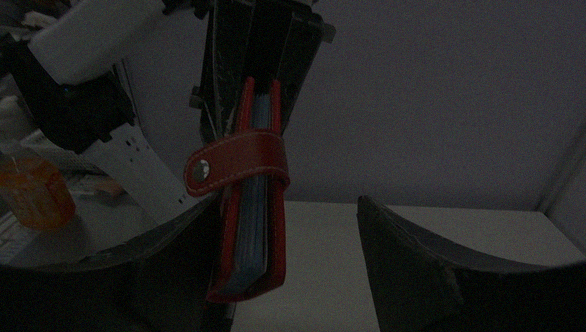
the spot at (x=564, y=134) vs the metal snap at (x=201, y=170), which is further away the spot at (x=564, y=134)
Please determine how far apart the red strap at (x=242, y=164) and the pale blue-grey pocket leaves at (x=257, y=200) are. about 0.016 metres
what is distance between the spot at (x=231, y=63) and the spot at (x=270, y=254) about 0.114 metres
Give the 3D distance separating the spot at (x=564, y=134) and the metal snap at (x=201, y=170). about 0.841 metres
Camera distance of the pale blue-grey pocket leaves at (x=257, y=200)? about 0.120 metres
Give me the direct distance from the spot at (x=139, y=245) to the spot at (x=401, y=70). about 0.633 metres
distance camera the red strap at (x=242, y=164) about 0.117 metres
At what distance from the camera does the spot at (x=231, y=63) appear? about 0.174 metres
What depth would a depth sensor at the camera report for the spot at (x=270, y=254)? about 0.116 metres
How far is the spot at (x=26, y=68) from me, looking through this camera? about 0.309 metres
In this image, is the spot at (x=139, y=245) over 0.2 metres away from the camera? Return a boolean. false
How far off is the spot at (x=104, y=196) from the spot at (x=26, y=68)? about 0.516 metres
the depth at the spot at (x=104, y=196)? about 0.752 metres
